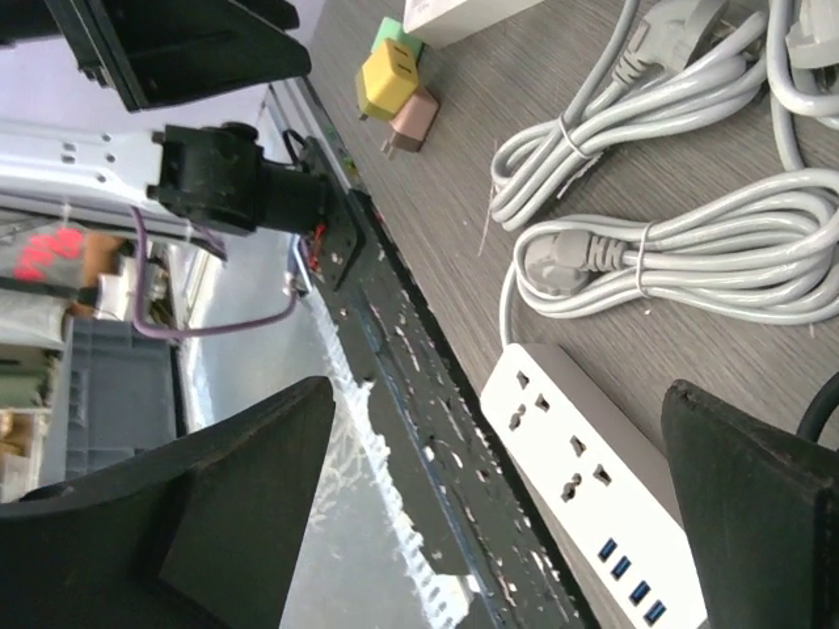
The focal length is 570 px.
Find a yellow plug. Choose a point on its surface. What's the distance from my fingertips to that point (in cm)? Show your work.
Where the fingertips would meet: at (492, 390), depth ≈ 14.9 cm
Yellow plug: at (390, 72), depth ≈ 40.3 cm
Ahead = object depth - fingertip depth = 40.3 - 14.9 = 25.4 cm
Right of the fingertips ≈ -7.9 cm
Down from the fingertips ≈ -19.6 cm
Straight-line distance = √(ahead² + right² + down²) = √(25.4² + (-7.9)² + (-19.6)²) = 33.0 cm
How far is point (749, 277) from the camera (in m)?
0.217
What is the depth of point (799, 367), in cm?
22.3
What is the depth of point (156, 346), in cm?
116.2
